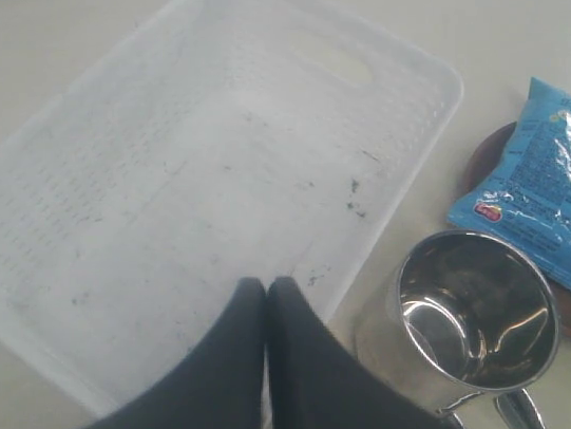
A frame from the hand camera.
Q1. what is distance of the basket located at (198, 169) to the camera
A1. 31.4 centimeters

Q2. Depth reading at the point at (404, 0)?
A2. 41.2 centimeters

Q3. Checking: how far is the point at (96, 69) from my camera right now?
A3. 23.4 centimeters

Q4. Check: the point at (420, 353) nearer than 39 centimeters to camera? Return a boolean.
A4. true

